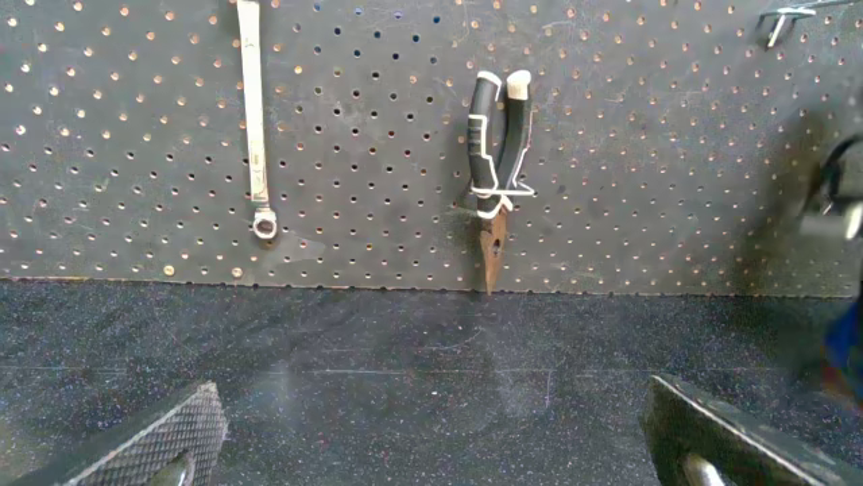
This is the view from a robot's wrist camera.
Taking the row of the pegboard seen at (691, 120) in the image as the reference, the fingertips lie below it.
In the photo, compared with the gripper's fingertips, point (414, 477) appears lower.
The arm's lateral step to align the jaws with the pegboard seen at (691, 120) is 0.187 metres to the right.
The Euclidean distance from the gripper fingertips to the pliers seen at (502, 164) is 0.261 metres.
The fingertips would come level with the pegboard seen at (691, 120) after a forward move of 0.282 metres.
